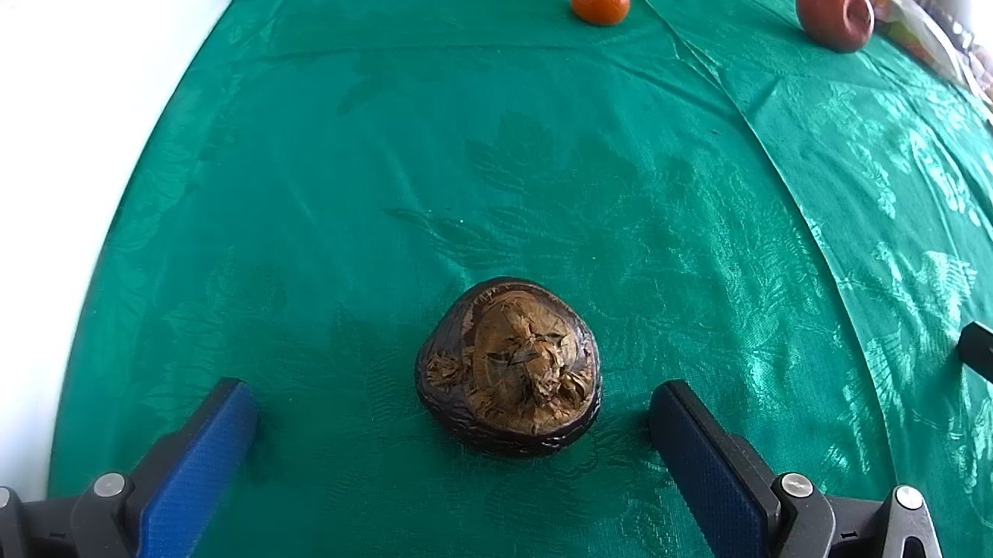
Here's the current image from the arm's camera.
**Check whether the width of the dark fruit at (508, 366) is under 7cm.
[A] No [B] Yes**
B

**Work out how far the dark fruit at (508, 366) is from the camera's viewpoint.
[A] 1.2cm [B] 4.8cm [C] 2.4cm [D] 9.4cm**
D

